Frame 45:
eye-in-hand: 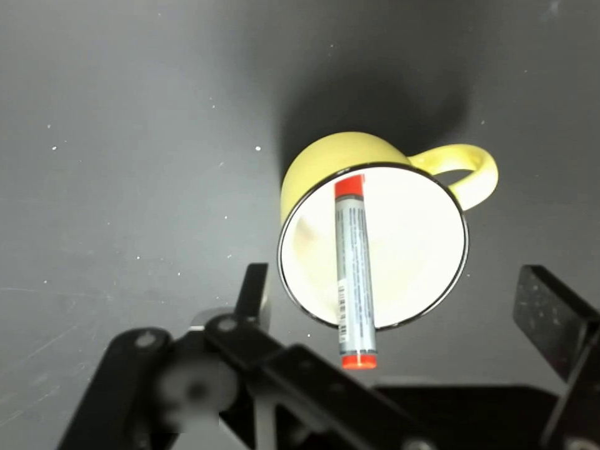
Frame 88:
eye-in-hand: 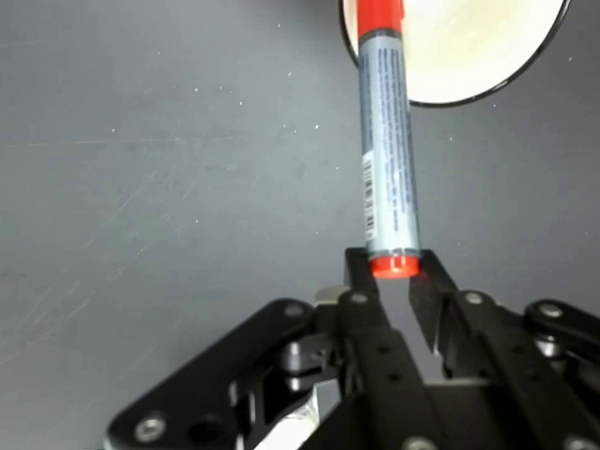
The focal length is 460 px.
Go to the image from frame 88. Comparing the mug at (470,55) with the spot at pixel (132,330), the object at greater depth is the spot at pixel (132,330).
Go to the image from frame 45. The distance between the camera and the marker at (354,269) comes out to 243 mm.
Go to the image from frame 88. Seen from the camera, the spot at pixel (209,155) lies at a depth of 330 mm.
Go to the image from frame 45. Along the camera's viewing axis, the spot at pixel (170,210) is 304 mm out.
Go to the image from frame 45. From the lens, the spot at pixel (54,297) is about 326 mm away.
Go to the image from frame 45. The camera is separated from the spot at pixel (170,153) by 287 mm.
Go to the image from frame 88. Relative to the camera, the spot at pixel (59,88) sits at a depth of 299 mm.
